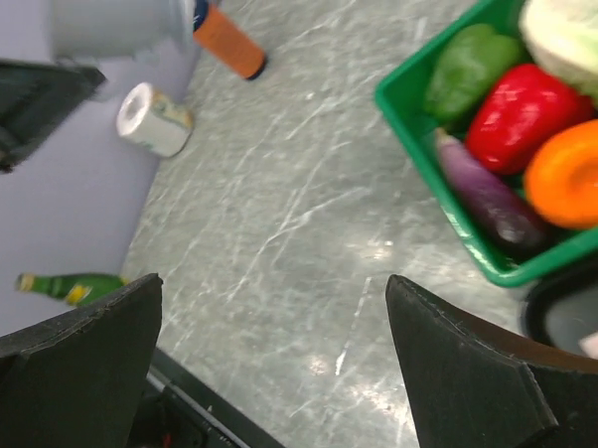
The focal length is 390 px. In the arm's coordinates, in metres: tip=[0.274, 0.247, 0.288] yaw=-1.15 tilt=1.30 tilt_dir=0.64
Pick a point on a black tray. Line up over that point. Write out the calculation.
Black tray: pixel (559, 315)
Spot straight below the gripper: (472, 340)
Gap right in the picture ≈ 0.070 m
Gap up in the picture ≈ 0.016 m
Picture right, in the arm's axes = (cos(yaw), sin(yaw)) = (cos(-1.15), sin(-1.15)) = (0.408, -0.913)
Picture up, in the arm's axes = (-sin(yaw), cos(yaw)) = (0.913, 0.408)
Move = gap right · picture right + gap up · picture up = 0.070 · (0.408, -0.913) + 0.016 · (0.913, 0.408) = (0.043, -0.057) m
New position = tip + move = (0.274, 0.247) + (0.043, -0.057) = (0.317, 0.190) m
Length of the move = √(0.043² + (-0.057)²) = 0.071 m
Lined up to begin with (within 0.02 m)? 0.071 ≥ 0.02, so no
